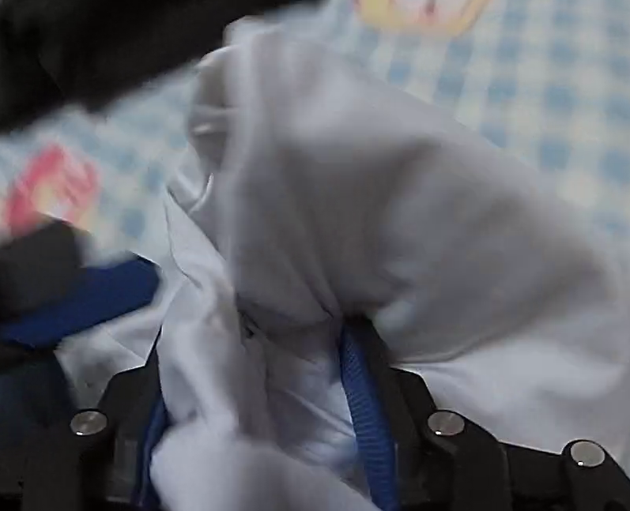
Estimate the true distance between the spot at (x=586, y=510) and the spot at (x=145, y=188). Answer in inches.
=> 10.0
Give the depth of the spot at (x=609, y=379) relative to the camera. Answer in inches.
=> 4.4
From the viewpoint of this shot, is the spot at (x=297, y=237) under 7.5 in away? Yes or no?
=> yes
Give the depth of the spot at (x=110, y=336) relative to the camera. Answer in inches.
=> 9.3
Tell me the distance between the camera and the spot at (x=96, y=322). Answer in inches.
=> 5.5
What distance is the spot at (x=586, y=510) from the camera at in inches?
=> 2.3
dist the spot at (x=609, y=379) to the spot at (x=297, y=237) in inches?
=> 3.6
